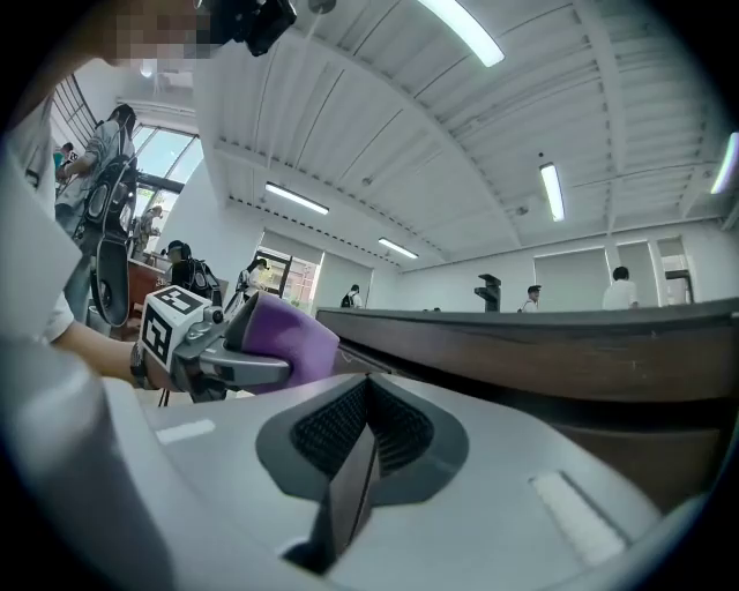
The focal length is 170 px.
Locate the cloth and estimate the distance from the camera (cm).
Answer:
[285, 337], 17.8 cm

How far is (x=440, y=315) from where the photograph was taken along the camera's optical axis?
0.665 ft

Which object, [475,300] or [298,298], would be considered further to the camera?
[298,298]

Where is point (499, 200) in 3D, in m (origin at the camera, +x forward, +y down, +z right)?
(2.281, -1.418, 2.131)

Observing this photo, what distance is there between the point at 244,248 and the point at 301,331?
4.759 meters

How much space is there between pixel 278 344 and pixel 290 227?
4.905 metres

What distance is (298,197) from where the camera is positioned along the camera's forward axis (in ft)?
8.978

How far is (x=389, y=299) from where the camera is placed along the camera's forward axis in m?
5.919

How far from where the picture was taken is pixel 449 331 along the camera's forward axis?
0.187 meters

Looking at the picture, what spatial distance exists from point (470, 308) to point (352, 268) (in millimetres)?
3539

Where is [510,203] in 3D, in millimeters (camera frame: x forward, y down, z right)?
(2262, -1388, 2364)

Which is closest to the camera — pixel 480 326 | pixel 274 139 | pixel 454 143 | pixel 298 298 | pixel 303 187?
pixel 480 326

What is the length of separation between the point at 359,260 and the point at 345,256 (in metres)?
0.468

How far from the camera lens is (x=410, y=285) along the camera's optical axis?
5552 millimetres

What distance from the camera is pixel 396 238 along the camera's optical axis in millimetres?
4327

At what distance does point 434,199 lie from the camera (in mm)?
2707

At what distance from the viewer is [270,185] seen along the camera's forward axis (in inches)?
96.43

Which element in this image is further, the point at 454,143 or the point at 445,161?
the point at 445,161
